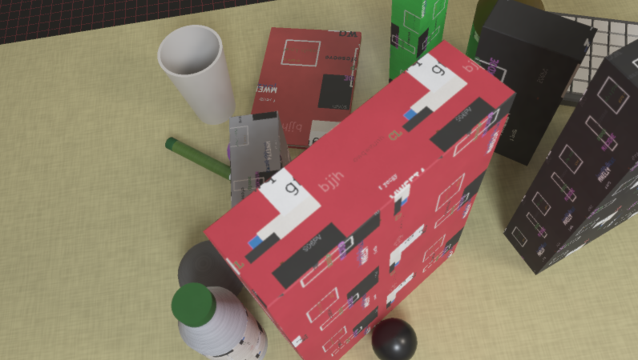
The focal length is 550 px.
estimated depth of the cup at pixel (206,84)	59.0 cm
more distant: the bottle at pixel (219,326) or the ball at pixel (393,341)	The ball
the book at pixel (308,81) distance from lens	67.7 cm
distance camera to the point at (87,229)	62.4 cm
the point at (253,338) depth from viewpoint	48.8 cm
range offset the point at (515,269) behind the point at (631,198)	9.8 cm
